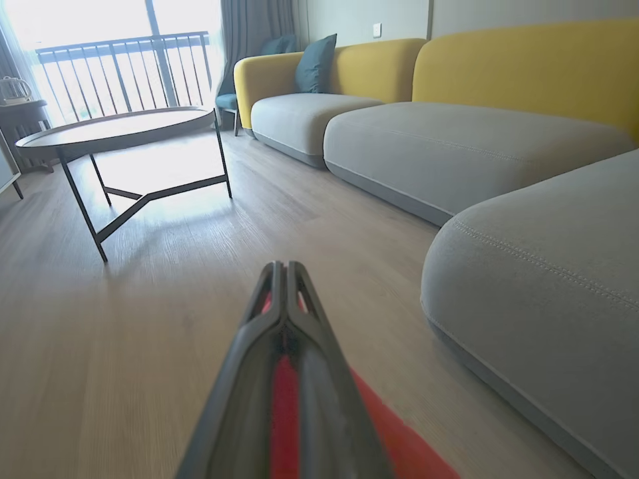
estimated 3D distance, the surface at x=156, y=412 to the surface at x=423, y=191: 102.7 centimeters
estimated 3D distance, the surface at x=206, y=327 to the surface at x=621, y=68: 147.4 centimeters
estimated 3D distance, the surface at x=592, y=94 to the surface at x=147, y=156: 267.9 centimeters
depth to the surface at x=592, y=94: 109.9 centimeters
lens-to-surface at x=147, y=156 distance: 248.0 centimeters
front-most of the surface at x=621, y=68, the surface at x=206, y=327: the surface at x=206, y=327
